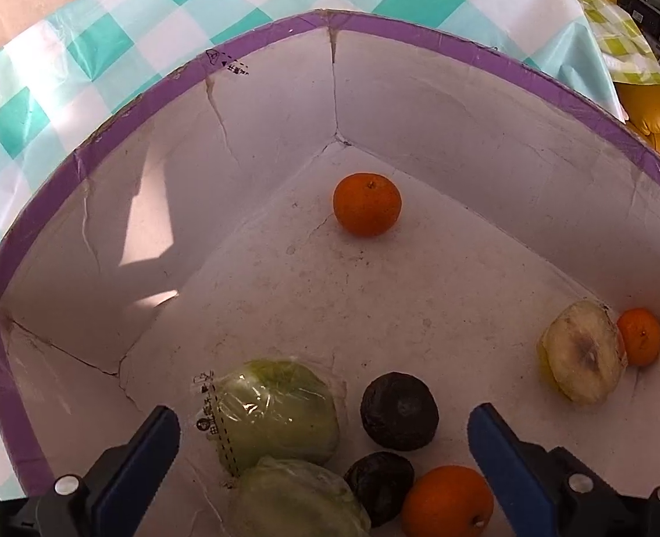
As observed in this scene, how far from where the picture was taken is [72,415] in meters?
0.11

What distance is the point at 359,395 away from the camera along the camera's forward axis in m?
0.18

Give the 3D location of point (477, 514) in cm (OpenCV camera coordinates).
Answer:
(6.5, 10.4, 11.9)

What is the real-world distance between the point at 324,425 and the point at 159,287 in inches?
5.07

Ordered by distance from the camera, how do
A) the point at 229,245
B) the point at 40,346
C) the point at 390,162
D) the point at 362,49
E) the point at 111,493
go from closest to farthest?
the point at 111,493, the point at 40,346, the point at 362,49, the point at 229,245, the point at 390,162

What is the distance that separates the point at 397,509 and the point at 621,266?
0.641 ft

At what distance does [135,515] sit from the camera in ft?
0.21

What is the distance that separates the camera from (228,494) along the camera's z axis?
15.6cm

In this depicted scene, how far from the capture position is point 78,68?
251 millimetres

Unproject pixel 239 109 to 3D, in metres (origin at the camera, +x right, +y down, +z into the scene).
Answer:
(-0.052, -0.094, 0.191)

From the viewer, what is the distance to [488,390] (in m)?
0.18

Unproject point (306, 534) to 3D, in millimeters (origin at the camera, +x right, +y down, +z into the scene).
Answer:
(-8, 93, 101)

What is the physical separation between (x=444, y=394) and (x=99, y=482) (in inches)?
6.62

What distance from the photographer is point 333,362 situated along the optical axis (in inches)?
7.50

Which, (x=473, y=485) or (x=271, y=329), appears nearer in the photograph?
(x=473, y=485)

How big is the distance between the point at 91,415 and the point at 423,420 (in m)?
0.15

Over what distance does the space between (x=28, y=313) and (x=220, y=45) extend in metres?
0.16

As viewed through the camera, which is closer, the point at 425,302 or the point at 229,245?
the point at 425,302

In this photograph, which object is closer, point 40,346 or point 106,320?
point 40,346

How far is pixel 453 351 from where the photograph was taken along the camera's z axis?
0.626ft

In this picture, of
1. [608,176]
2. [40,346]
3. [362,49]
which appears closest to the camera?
[40,346]

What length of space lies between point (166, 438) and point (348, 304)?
135 mm

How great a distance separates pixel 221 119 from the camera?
0.608ft
